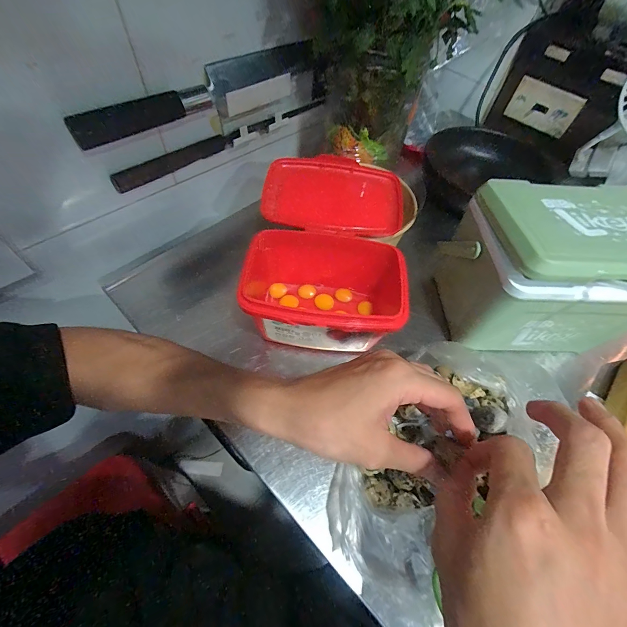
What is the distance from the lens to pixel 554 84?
574 millimetres

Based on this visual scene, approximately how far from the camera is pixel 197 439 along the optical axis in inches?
39.28

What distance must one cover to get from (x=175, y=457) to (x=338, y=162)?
0.976 m

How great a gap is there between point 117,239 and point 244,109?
225mm

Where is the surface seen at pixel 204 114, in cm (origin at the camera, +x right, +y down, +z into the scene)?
(-12.4, -22.5, 35.6)

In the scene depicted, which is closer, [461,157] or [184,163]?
[184,163]

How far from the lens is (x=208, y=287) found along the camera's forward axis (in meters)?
0.514

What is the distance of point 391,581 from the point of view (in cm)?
25.6

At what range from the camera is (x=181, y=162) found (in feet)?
1.254

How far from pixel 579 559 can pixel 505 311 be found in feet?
0.666

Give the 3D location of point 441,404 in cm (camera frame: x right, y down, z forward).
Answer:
(9.2, 6.5, 22.6)

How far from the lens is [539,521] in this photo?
14.2 centimetres

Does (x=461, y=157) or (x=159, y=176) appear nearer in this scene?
(x=159, y=176)

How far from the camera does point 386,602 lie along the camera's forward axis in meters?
0.250

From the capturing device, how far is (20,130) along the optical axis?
0.269m

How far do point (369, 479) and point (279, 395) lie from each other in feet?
0.397

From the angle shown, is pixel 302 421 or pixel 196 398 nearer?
pixel 302 421

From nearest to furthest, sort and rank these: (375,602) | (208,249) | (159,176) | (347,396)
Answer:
(347,396) < (375,602) < (159,176) < (208,249)

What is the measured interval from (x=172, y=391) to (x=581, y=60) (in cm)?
80.7

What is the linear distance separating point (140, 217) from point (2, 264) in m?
0.145

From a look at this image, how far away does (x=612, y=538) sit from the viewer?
14.3 cm

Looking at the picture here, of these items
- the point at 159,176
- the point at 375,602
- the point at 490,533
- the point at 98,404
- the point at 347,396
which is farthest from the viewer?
the point at 159,176

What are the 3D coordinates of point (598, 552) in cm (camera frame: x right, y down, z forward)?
(12.4, 10.4, 13.7)
